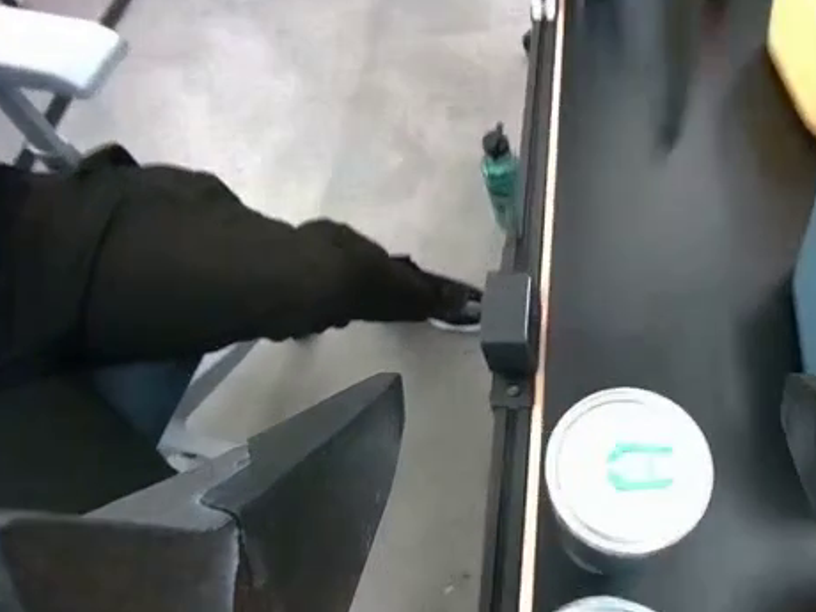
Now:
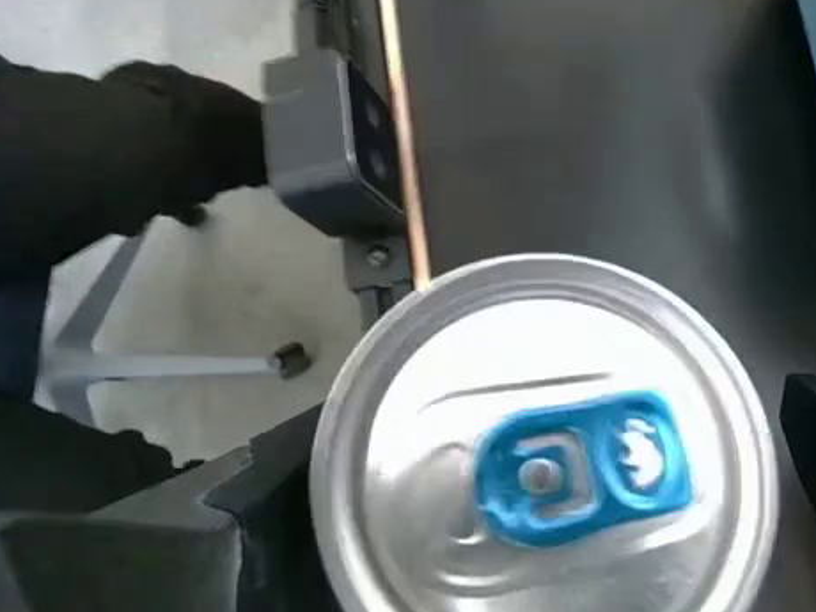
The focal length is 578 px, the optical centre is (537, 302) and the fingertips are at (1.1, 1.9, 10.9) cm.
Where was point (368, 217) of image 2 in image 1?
[519, 365]
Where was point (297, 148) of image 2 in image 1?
[495, 319]
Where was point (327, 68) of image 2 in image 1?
[522, 281]
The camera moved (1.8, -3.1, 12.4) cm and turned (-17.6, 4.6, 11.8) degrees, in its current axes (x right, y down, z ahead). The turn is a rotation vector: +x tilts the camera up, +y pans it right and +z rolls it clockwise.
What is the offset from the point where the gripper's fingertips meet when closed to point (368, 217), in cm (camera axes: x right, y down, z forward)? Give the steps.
Match in image 1: (519, 365)
Lens distortion: small
With the camera's turn undone = (519, 365) rotated by (17.6, -4.6, -11.8) degrees = (467, 194)
Disparity in x = 467 − 368 = 99 px
Pixels from centre = 467 − 537 = -70 px
Depth = (focal length × move right − pixels from centre × move ahead) / disparity = (578 × 1.8 − (-70) × 12.4) / 99 = (1040.4 − (-868)) / 99 = 1908.4 / 99 = 19.3 cm
Right of the camera = (x − centre x) × depth / focal length = (368 − 537) × 19.3 / 578 = -5.6 cm
Down from the camera = (y − centre y) × depth / focal length = (217 − 302) × 19.3 / 578 = -2.8 cm
Offset = (right, down, depth) − fingertips = (-5.6, -2.8, 19.3) − (1.1, 1.9, 10.9) = (-6.7, -4.7, 8.4) cm
Would closing now pinch that exact spot? no
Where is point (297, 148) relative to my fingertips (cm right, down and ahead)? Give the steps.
Match in image 1: (495, 319)
Lens distortion: small
With the camera's turn undone = (495, 319) rotated by (17.6, -4.6, -11.8) degrees = (431, 152)
Disparity in x = 431 − 297 = 134 px
Pixels from centre = 431 − 537 = -106 px
Depth = (focal length × move right − pixels from centre × move ahead) / disparity = (578 × 1.8 − (-106) × 12.4) / 134 = (1040.4 − (-1314.4)) / 134 = 2354.8 / 134 = 17.6 cm
Right of the camera = (x − centre x) × depth / focal length = (297 − 537) × 17.6 / 578 = -7.3 cm
Down from the camera = (y − centre y) × depth / focal length = (148 − 302) × 17.6 / 578 = -4.7 cm
Offset = (right, down, depth) − fingertips = (-7.3, -4.7, 17.6) − (1.1, 1.9, 10.9) = (-8.4, -6.6, 6.7) cm
Would closing now pinch that exact spot? no
